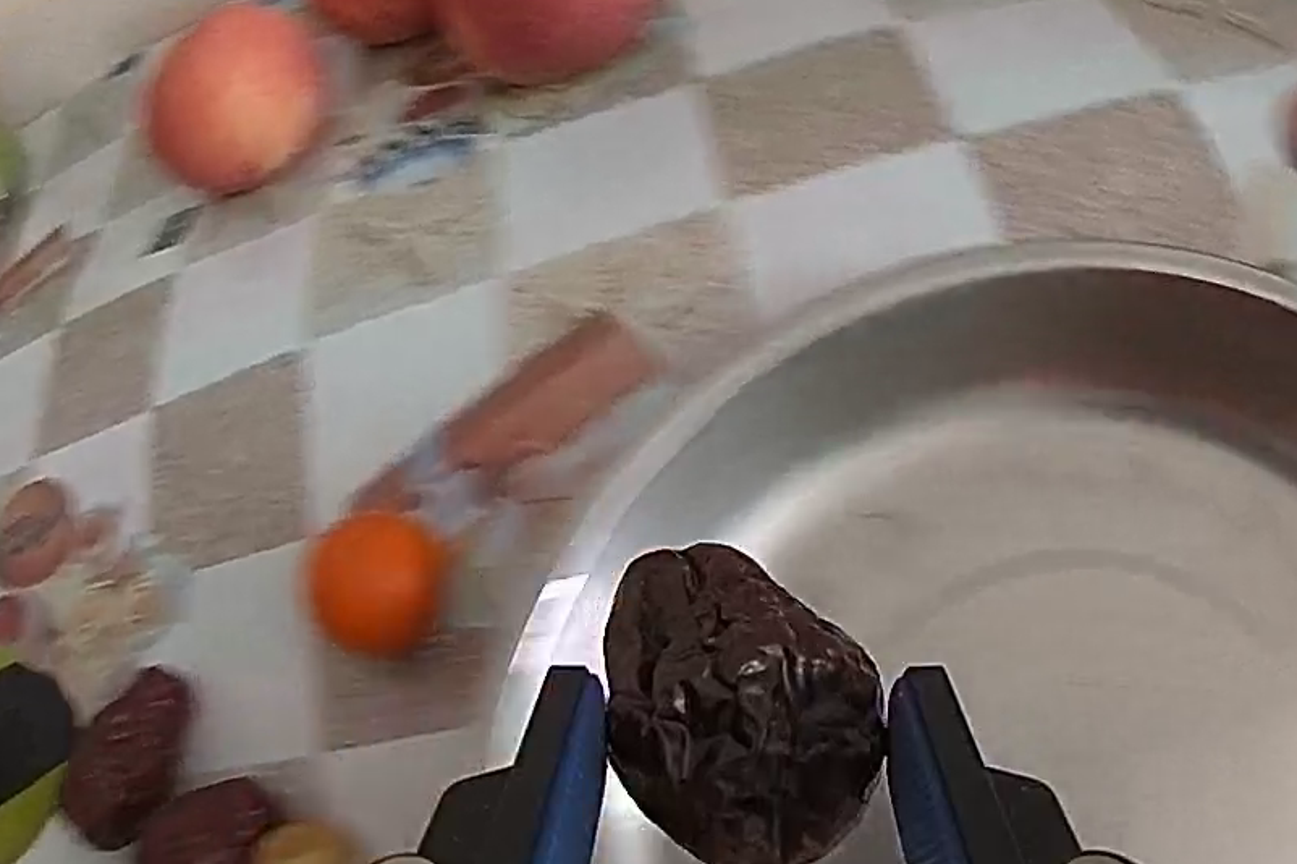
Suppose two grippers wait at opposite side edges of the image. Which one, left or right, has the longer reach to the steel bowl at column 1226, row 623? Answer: left
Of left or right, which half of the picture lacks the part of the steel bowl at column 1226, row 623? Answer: left
